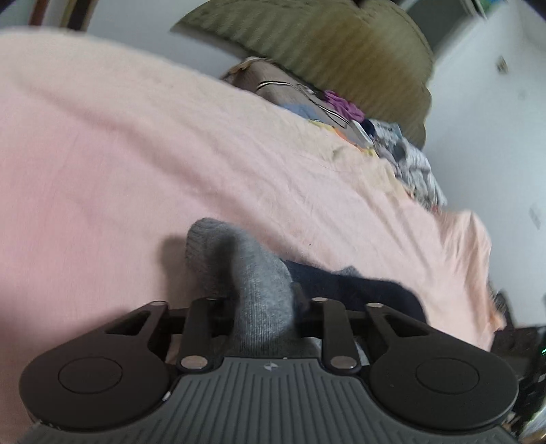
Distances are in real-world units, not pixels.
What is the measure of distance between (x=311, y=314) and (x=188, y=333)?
0.049 m

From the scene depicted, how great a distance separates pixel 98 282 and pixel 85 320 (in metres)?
0.025

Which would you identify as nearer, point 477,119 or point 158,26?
point 158,26

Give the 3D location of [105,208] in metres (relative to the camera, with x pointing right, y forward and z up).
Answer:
(-0.115, 0.149, 0.015)

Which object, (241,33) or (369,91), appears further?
(369,91)

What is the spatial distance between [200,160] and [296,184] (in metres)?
0.132

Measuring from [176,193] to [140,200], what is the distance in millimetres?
33

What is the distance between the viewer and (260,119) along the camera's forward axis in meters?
0.402

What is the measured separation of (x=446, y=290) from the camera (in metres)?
0.434

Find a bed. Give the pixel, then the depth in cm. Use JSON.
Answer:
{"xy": [119, 153], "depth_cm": 18.2}

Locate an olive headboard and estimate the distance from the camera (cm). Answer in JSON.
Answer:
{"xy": [324, 51], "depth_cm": 108.9}

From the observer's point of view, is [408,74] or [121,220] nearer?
[121,220]

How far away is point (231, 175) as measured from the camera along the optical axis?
25.1 centimetres

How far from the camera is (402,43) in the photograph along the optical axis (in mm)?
1080

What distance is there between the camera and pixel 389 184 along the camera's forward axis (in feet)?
2.003

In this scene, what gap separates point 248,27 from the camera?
903mm

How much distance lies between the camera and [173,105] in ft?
0.895

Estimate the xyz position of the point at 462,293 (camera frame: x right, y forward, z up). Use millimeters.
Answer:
(485, 500, -160)

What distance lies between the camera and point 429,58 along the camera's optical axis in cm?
119.4

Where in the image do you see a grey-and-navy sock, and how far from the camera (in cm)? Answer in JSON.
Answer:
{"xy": [253, 273], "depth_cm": 11.9}
